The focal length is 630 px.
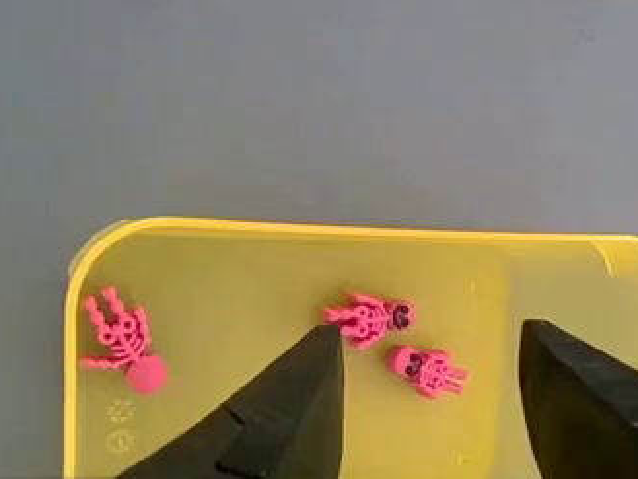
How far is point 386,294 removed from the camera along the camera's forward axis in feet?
0.771

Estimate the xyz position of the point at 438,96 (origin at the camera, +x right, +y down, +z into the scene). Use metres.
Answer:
(0.046, -0.055, 0.241)

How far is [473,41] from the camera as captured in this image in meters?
0.246

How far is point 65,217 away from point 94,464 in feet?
0.246

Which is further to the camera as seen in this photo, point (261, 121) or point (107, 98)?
point (261, 121)

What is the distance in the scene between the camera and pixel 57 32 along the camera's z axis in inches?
7.26

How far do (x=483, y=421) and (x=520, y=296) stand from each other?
54 mm

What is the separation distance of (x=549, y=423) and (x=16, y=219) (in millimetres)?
154

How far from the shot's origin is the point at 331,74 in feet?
0.726

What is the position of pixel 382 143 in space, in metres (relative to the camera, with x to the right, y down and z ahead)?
(0.024, -0.035, 0.231)

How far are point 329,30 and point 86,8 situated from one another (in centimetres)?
7.7

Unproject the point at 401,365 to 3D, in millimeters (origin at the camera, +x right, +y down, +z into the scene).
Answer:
(31, 46, 230)

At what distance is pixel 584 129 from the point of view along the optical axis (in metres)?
0.275

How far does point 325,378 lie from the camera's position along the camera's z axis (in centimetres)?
8.4

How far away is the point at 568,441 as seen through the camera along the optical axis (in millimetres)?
82

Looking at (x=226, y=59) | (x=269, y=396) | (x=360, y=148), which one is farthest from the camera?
(x=360, y=148)

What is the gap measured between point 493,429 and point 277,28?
0.180m

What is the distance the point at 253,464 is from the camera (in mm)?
61

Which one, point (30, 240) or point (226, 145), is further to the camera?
point (226, 145)

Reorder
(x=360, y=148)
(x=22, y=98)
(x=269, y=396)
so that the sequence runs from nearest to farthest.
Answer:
(x=269, y=396) < (x=22, y=98) < (x=360, y=148)

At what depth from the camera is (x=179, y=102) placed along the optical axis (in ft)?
0.656

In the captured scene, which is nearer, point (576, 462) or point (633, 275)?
point (576, 462)

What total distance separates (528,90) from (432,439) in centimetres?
14.8
